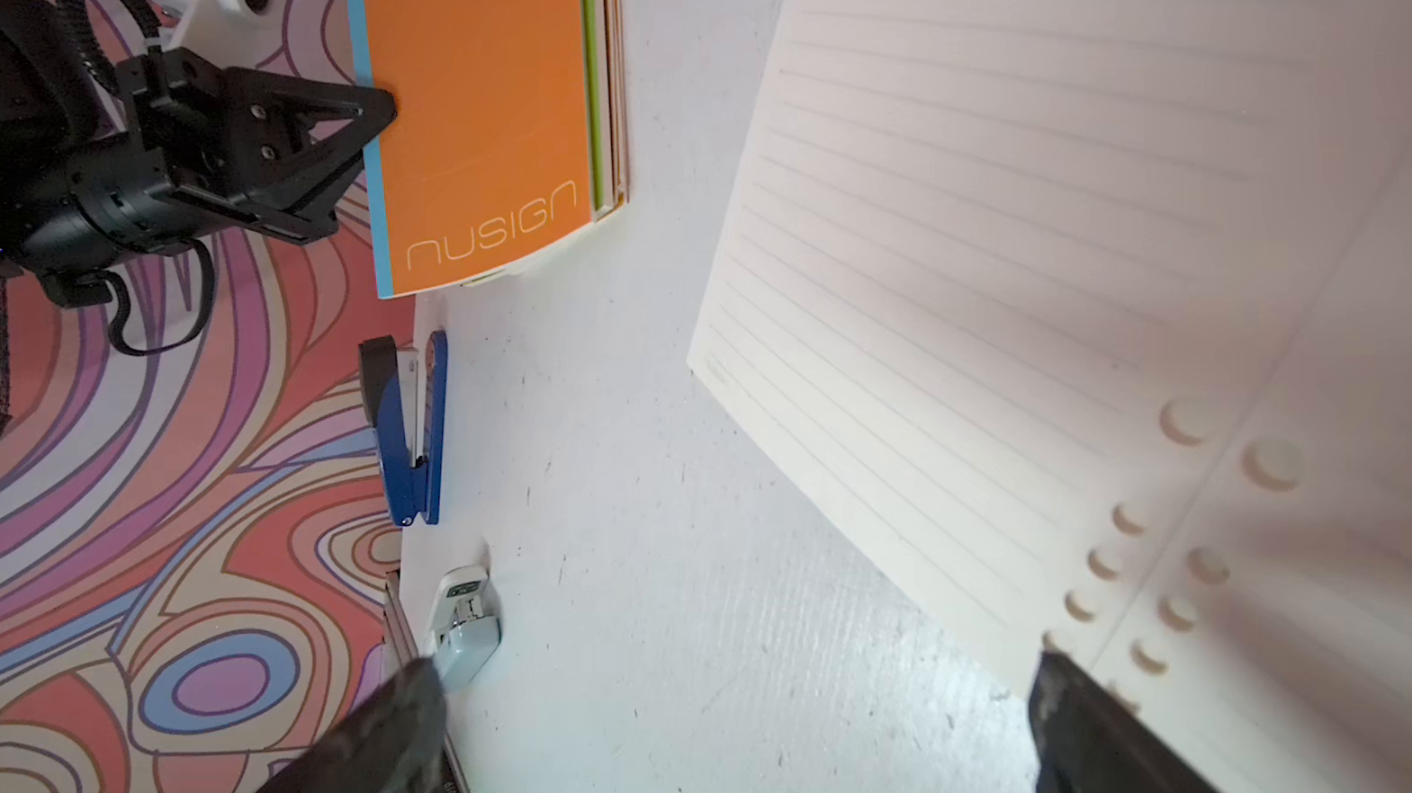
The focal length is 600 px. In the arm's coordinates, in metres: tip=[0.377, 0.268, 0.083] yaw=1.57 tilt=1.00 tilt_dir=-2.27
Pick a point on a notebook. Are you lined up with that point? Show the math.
Notebook: pixel (1168, 316)
Going straight down, the gripper lands at: (979, 607)
Error right in the picture: about 0.042 m
Error up in the picture: about 0.057 m
Picture right, in the arm's axes = (cos(yaw), sin(yaw)) = (cos(1.57), sin(1.57)) = (0.001, 1.000)
Picture up, in the arm's axes = (-sin(yaw), cos(yaw)) = (-1.000, 0.001)
Move = error right * picture right + error up * picture up = 0.042 * (0.001, 1.000) + 0.057 * (-1.000, 0.001) = (-0.057, 0.042) m
Target = tip + move = (0.377, 0.268) + (-0.057, 0.042) = (0.320, 0.310) m
Length of the move = sqrt((-0.057)^2 + 0.042^2) = 0.071 m
Lined up (within 0.02 m)? 0.071 >= 0.02, so no
